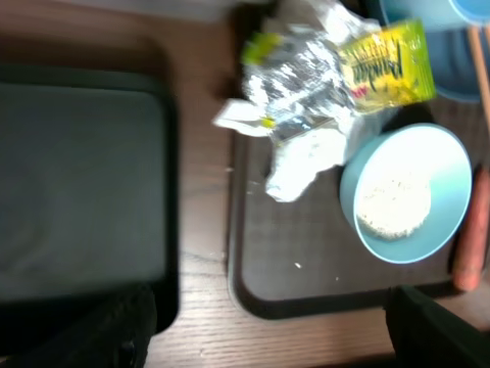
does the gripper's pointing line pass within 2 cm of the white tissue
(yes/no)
no
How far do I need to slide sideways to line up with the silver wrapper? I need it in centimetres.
2.8 cm to the right or so.
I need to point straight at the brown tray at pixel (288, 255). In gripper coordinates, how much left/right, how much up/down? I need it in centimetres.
You'd move 1.7 cm to the right and 12.2 cm down.
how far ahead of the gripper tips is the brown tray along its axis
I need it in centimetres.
17.7 cm from the fingertips.
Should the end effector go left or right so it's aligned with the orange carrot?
Hmm, right.
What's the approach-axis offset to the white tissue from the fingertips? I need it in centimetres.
18.1 cm along the approach axis.
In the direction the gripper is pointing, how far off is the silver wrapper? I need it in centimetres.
17.5 cm from the fingertips.
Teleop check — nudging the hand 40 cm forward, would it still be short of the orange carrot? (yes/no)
no
